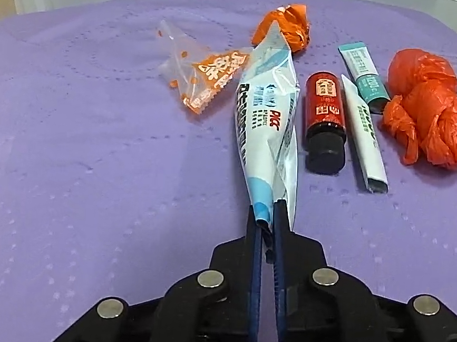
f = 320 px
After applying np.flipud to the image, which would appear higher, the teal tube at pixel (361, 71) or the white tube at pixel (364, 139)? the white tube
Pushing a blind up over this picture from the bottom, which disappears first: the teal tube at pixel (361, 71) or the white tube at pixel (364, 139)? the white tube
Would the red bottle at pixel (323, 118) be left of centre in a horizontally flipped copy of this image? yes
